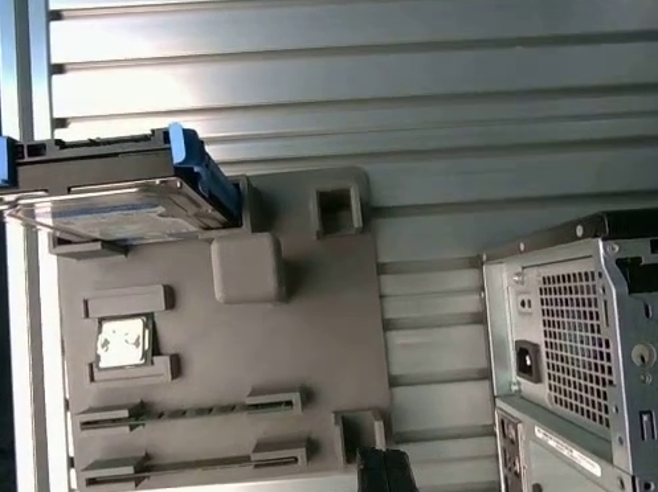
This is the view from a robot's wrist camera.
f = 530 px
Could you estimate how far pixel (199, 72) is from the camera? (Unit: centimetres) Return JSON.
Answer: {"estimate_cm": 38.3}
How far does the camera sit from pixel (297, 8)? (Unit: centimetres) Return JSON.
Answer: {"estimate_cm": 38.6}
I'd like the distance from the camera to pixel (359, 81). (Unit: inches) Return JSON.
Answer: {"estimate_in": 15.0}
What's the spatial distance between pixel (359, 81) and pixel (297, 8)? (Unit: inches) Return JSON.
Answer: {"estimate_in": 2.7}
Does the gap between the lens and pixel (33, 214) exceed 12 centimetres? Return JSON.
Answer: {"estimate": true}
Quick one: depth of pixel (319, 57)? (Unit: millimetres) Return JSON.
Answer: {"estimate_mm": 383}
